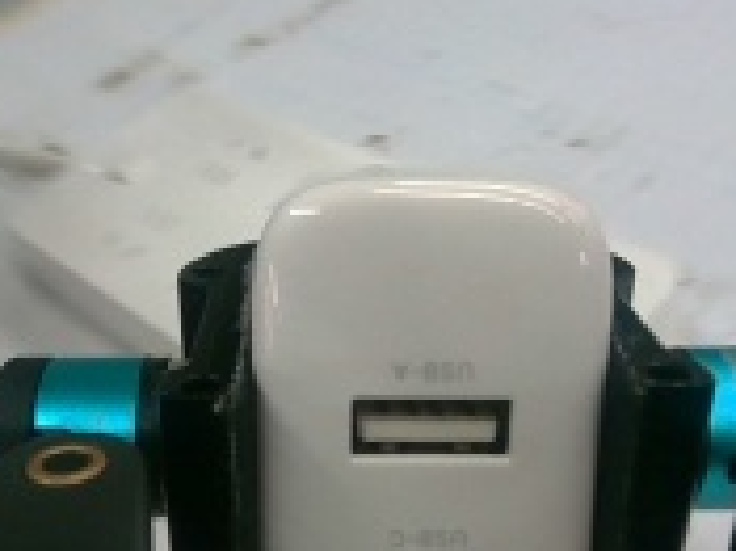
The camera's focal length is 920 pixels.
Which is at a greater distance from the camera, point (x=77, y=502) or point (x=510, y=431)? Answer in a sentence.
Between point (x=77, y=502) and point (x=510, y=431), the object deeper in the scene is point (x=510, y=431).

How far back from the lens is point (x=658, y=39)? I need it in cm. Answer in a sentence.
Point (x=658, y=39) is at a depth of 34.7 cm.

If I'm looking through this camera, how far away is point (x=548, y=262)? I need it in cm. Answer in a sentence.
From the lens, point (x=548, y=262) is about 8.7 cm away.

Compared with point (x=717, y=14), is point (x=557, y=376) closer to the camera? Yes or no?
Yes

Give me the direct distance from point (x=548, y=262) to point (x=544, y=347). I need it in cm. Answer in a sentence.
From point (x=548, y=262) to point (x=544, y=347) it is 0.8 cm.

